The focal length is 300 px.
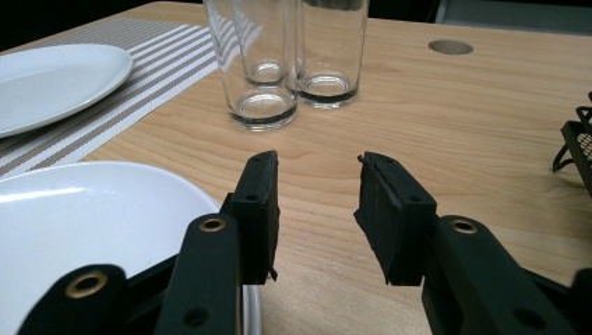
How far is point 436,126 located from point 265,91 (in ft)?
0.44

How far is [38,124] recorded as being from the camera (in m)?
0.23

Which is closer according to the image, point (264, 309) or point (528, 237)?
point (264, 309)

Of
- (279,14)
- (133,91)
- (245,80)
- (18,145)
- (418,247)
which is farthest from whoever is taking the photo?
(133,91)

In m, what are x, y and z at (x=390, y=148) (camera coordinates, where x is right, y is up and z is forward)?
(0.068, 0.014, 0.216)

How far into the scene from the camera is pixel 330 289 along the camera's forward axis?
0.14 metres

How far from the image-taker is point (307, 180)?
19.5cm

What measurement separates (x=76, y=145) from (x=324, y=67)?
0.671 feet

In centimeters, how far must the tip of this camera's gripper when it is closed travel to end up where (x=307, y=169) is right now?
9.2

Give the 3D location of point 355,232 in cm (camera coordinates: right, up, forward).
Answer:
(3.2, -3.5, 16.3)

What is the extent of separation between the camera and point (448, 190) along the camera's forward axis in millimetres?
184

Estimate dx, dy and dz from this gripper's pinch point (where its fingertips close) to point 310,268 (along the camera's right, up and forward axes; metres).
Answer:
(-0.001, -0.043, 0.036)

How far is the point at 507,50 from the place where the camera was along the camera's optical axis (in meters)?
0.34

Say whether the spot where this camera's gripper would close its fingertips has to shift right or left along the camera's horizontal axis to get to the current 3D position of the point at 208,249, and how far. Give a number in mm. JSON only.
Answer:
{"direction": "left", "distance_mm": 27}

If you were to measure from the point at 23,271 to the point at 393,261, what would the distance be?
176 millimetres

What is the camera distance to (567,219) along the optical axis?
163mm

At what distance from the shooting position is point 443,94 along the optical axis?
0.892ft

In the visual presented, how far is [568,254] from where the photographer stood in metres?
0.15

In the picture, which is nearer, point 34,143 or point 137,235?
point 137,235

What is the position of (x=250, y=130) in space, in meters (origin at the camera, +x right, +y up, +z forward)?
(-0.035, 0.029, 0.240)

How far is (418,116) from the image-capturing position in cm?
24.6

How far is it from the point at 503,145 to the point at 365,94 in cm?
11.8

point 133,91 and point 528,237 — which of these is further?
point 133,91

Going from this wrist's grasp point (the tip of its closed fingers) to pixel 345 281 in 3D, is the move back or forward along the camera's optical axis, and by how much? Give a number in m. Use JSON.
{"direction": "forward", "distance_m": 0.031}

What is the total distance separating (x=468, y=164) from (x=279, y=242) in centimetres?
13.6

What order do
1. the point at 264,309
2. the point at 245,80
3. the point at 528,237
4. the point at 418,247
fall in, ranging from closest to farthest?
the point at 418,247
the point at 264,309
the point at 528,237
the point at 245,80

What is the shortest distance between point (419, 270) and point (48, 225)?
0.620 ft
